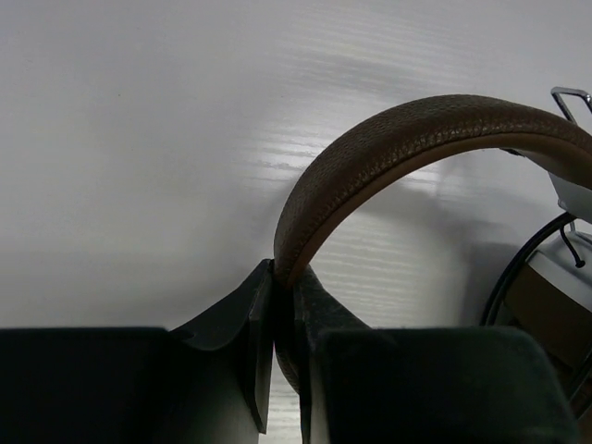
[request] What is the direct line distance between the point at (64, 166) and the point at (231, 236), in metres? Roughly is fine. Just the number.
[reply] 0.08
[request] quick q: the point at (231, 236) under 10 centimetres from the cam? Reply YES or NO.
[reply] NO
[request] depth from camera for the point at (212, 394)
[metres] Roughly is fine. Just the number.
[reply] 0.05
